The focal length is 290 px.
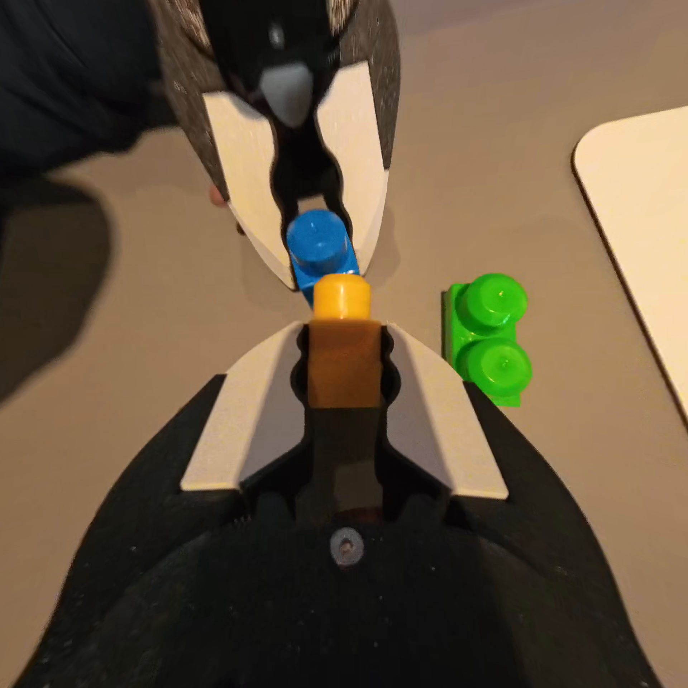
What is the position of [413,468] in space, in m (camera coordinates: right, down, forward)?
(0.016, 0.029, 0.067)

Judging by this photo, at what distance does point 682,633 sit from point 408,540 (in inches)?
6.96

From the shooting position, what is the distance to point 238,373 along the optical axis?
94 millimetres

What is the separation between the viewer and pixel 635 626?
0.415 ft

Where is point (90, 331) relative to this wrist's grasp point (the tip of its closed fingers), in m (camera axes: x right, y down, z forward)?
(-0.170, 0.000, 0.048)

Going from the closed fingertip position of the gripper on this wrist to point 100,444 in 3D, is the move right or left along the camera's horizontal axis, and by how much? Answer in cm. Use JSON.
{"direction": "left", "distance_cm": 14.7}

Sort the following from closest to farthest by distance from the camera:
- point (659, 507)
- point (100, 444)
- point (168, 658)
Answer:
point (168, 658) → point (659, 507) → point (100, 444)

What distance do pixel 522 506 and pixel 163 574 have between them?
0.07 meters

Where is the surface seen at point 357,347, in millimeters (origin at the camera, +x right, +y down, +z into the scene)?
(6, 1, 123)

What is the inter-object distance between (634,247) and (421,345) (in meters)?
0.16

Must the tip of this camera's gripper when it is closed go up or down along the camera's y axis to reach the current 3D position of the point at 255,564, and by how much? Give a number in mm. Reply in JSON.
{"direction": "down", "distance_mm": 44}

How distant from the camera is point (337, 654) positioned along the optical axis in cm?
3.9

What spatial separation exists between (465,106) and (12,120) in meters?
0.31

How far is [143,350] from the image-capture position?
0.19m

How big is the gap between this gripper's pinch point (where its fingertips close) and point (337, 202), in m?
0.10

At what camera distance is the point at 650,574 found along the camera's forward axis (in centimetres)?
13.0

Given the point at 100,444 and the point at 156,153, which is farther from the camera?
the point at 156,153

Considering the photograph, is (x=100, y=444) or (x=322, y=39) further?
(x=100, y=444)

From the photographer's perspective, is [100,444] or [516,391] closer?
[516,391]

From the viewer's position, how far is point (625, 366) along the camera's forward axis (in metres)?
0.15

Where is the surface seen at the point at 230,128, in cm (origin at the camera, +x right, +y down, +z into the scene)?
(-5.1, -9.6, 12.9)

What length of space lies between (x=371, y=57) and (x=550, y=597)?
7.04 inches

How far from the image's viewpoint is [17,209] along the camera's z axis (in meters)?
0.23

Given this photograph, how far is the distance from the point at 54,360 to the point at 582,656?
27.2cm

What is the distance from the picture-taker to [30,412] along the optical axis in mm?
183

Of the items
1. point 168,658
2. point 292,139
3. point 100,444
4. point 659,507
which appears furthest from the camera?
point 292,139

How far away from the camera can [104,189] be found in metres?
0.22
